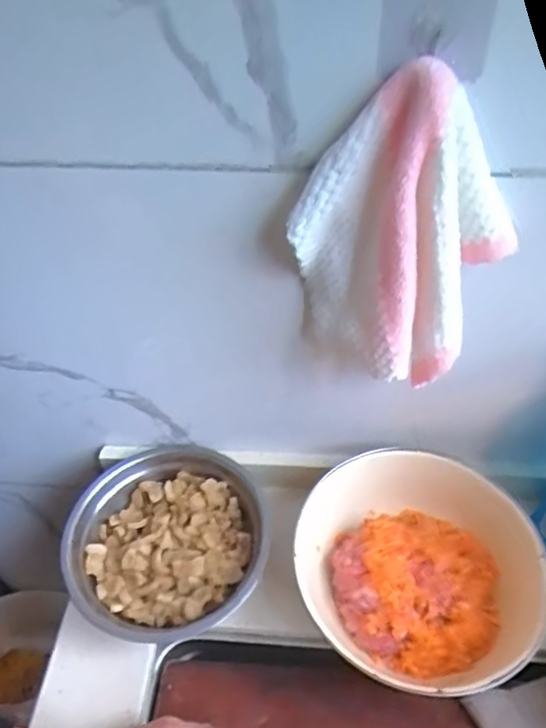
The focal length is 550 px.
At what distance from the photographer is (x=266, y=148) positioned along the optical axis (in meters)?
0.347

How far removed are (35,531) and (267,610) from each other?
381mm

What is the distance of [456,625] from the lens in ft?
1.488

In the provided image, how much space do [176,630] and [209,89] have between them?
1.306 ft

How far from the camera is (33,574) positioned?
33.01 inches

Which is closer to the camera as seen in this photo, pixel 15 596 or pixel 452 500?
pixel 452 500

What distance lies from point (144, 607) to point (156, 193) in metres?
0.342

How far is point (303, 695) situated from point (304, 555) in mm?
119

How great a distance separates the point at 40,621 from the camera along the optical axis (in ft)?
2.758

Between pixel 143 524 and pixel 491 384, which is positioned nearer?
pixel 491 384

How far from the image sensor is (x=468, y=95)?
11.94 inches

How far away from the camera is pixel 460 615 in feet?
1.512

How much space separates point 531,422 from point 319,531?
22.2 centimetres

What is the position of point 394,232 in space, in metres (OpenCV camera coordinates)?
(0.071, -0.077, 0.325)

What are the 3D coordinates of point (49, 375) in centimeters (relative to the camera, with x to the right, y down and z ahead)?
(-20.2, 1.0, 50.0)

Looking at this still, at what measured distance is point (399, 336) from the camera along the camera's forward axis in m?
0.362

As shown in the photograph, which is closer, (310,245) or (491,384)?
(310,245)

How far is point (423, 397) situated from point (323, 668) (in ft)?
0.829

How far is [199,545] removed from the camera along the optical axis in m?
0.510

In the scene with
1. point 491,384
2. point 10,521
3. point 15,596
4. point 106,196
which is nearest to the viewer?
point 106,196

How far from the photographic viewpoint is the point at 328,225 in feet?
1.144

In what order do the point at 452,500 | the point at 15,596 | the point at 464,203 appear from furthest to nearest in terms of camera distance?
the point at 15,596 > the point at 452,500 > the point at 464,203

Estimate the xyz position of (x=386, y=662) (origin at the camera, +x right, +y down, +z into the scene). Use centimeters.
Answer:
(9.3, 24.5, 45.6)
